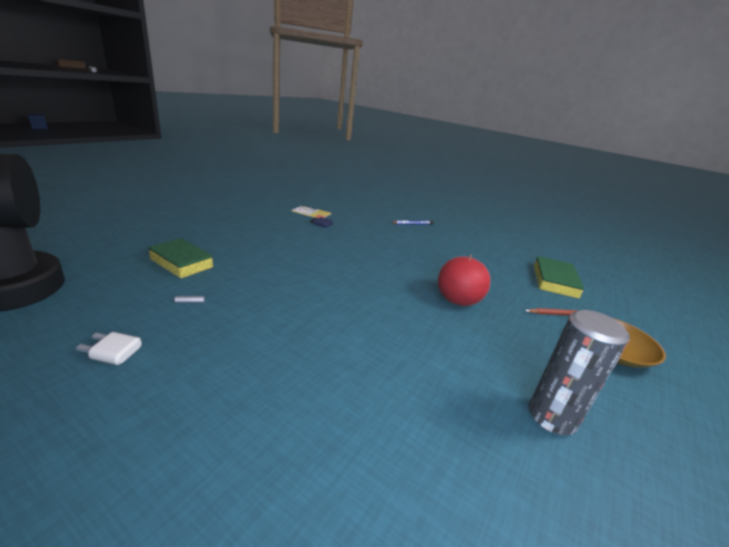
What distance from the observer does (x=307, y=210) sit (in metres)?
0.935

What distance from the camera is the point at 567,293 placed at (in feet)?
2.271

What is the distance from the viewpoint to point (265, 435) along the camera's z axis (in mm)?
360

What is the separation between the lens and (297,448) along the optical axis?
0.351 meters

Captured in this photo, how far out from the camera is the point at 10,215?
437mm

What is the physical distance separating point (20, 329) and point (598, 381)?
2.130 ft

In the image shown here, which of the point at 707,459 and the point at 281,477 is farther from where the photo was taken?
the point at 707,459

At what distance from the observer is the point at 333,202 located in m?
1.014

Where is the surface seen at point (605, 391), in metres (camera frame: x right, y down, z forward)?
(0.309, 0.151, 0.475)

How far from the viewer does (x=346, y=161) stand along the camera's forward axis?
149.6 cm

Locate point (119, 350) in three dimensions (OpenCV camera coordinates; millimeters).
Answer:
(-273, 86, 414)

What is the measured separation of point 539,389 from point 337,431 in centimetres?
22.4

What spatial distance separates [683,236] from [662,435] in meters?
1.009

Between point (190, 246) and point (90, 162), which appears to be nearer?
point (190, 246)

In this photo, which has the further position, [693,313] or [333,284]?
[693,313]

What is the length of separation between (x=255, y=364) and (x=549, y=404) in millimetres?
331

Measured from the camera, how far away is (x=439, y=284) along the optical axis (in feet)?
1.989
